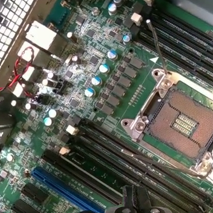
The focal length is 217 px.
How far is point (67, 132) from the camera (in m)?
0.211
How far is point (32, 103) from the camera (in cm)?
21.8
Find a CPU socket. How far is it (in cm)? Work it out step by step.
Pixel: (186, 127)
Endpoints: (165, 162), (207, 90)
Size in pixels = sqrt((207 - 165)**2 + (162 - 90)**2) = 83 px
Actual size ~ 7.8 cm
Distance from the camera = focal length * actual size / size in pixels = 217 * 7.8 / 83 = 20.4 cm
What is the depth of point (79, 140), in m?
0.208
